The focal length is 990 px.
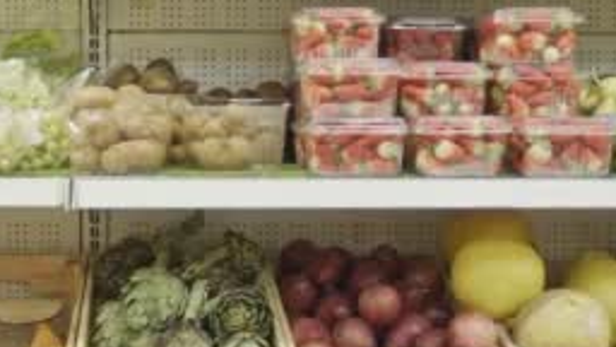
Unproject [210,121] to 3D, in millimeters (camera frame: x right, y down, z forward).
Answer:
(-175, -93, 1768)

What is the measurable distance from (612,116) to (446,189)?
0.32 metres

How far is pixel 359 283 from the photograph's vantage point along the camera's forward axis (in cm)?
195

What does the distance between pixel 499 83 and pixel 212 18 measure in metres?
0.67

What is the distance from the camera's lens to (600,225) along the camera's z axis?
2.35 meters

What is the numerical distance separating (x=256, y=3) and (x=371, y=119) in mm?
544

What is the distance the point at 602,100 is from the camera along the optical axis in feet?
6.19

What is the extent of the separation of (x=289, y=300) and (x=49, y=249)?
0.61 m

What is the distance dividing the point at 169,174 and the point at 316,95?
292 mm

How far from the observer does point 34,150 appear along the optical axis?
173cm

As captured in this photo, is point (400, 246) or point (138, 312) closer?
point (138, 312)

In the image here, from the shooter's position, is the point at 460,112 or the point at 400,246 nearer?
the point at 460,112

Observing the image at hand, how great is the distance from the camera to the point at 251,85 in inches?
85.9

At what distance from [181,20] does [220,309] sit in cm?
68

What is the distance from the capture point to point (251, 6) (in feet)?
7.09

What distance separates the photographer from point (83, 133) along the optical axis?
5.50ft

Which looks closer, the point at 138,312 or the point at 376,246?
the point at 138,312

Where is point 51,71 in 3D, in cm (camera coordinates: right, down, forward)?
(-52, -21, 196)

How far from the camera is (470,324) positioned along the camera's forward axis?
1809 millimetres

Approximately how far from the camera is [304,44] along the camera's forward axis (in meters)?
1.80

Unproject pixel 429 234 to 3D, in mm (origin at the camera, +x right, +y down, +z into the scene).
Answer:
(270, 139, 2311)
